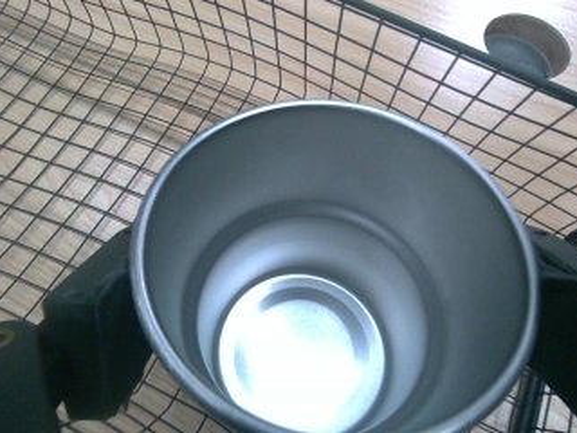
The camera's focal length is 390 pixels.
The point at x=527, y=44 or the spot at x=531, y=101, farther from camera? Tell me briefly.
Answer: Farther: the point at x=527, y=44
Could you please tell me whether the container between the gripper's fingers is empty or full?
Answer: It looks empty, with its shiny bottom visible.
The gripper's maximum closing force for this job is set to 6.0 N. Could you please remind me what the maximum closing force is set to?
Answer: The maximum closing force is set to 6.0 N.
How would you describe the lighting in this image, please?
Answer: Bright, with some overexposed glare
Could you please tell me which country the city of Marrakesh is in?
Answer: Morocco
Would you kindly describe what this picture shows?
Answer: A metal cup is seen from above between dark gripper fingers, with a dark wire mesh basket around it and a light wood-look surface beneath.
